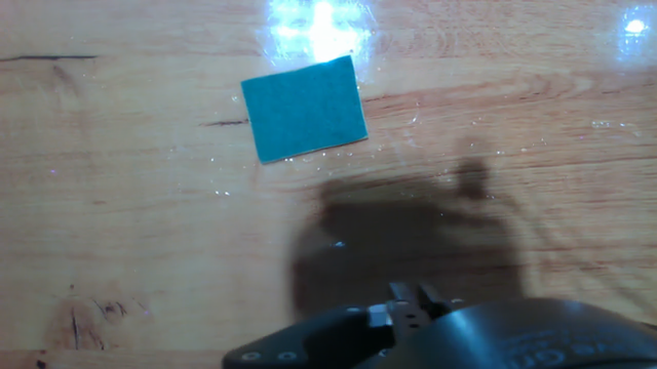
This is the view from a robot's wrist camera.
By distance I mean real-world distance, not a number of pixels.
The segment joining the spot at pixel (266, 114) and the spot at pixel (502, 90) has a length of 8.1 in.
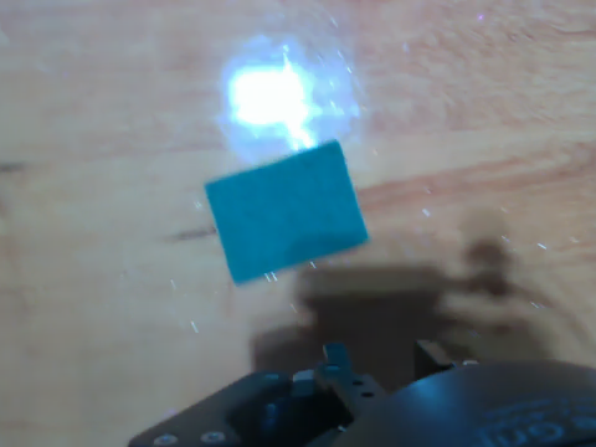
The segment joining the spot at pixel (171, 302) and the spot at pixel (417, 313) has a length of 6.8 in.
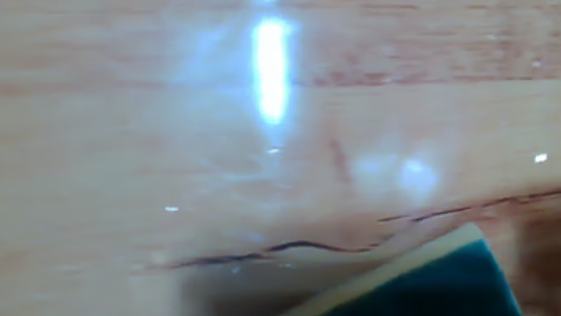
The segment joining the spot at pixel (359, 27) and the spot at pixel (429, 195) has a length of 2.4 in.
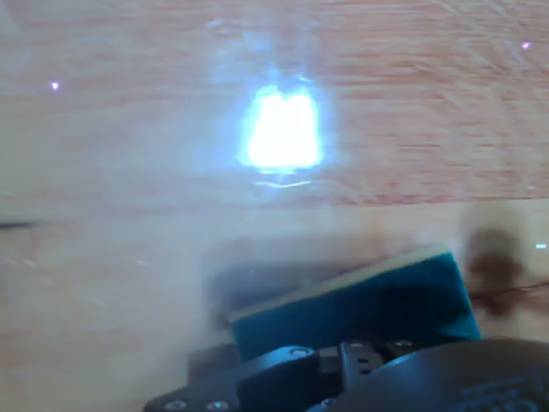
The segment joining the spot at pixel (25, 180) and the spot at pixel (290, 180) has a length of 4.5 in.
